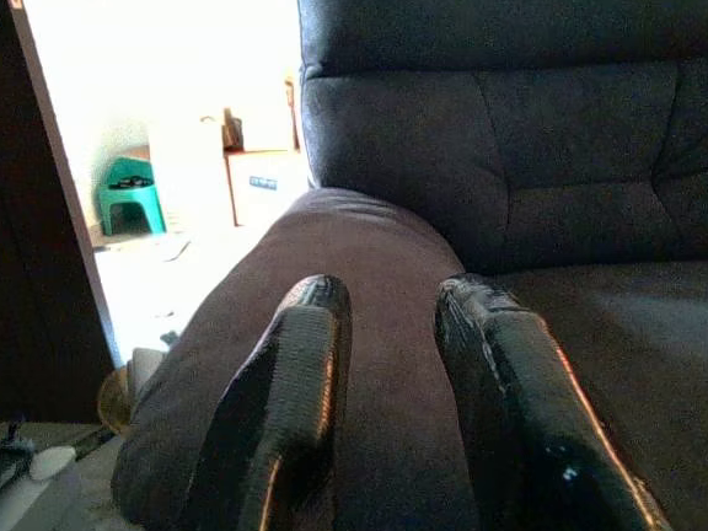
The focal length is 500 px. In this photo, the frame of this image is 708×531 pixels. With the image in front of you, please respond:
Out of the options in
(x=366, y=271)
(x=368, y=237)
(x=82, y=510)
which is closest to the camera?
(x=366, y=271)

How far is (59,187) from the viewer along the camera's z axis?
933 mm

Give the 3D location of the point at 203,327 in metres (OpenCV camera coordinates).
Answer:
(-0.101, 0.041, 0.332)

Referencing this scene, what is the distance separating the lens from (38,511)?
0.51m

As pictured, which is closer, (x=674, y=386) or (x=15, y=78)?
(x=674, y=386)

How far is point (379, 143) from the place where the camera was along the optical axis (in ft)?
2.38

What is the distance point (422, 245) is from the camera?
1.850 ft

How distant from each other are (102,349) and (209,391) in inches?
35.49

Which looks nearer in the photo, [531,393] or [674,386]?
[531,393]

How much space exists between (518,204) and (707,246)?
1.053ft

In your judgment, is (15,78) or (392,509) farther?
(15,78)

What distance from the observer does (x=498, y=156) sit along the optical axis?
72.3 centimetres

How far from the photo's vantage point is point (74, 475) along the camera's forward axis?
22.45 inches

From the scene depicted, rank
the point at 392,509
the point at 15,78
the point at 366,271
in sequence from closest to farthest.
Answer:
the point at 392,509 → the point at 366,271 → the point at 15,78

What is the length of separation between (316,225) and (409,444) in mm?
324

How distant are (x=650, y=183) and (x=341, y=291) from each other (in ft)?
2.66

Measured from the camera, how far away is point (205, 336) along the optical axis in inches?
12.67

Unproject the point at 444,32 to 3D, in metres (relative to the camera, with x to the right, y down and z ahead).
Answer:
(0.134, -0.346, 0.728)

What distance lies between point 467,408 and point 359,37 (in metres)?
0.75

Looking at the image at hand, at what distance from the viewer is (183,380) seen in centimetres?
28.7

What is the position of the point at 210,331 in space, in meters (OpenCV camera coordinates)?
(-0.094, 0.043, 0.326)

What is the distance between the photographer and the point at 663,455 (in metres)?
0.37

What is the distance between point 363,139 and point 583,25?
1.219 ft
